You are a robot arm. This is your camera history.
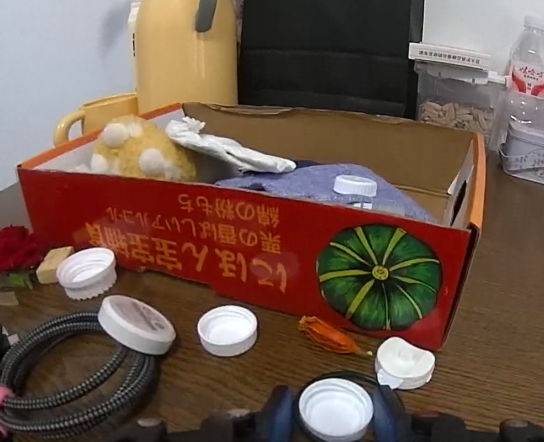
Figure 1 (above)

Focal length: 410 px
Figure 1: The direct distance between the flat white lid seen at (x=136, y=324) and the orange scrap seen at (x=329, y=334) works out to 9 centimetres.
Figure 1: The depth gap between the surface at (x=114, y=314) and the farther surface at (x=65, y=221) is 10 centimetres.
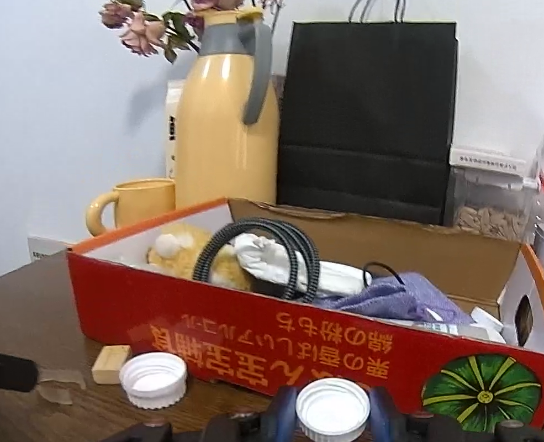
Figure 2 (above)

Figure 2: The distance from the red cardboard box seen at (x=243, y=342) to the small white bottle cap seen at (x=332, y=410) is 11 centimetres.
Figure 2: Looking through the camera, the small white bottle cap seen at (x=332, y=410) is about 11 centimetres away.
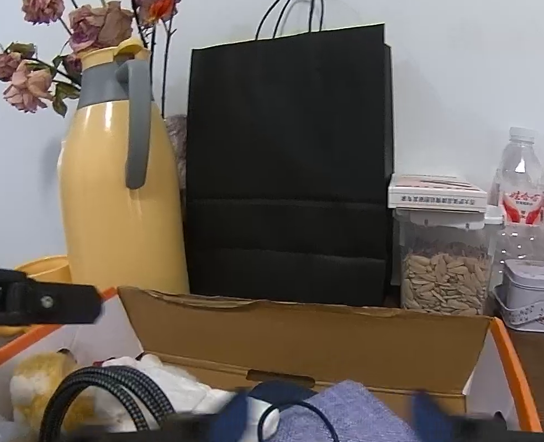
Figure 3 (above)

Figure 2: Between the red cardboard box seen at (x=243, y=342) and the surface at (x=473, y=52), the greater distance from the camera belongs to the surface at (x=473, y=52).
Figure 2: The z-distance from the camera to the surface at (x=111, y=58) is 91 centimetres.
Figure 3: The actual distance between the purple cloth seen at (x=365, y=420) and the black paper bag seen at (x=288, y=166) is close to 31 centimetres.
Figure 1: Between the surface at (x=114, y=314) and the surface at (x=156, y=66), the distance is 40 centimetres.
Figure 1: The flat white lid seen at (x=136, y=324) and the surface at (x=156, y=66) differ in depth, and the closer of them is the flat white lid seen at (x=136, y=324).
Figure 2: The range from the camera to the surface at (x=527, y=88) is 53 centimetres.
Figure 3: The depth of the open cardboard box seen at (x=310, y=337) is 30 centimetres.
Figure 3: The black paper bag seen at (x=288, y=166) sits 47 centimetres from the camera.
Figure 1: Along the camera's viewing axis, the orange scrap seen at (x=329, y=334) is 19 centimetres out.
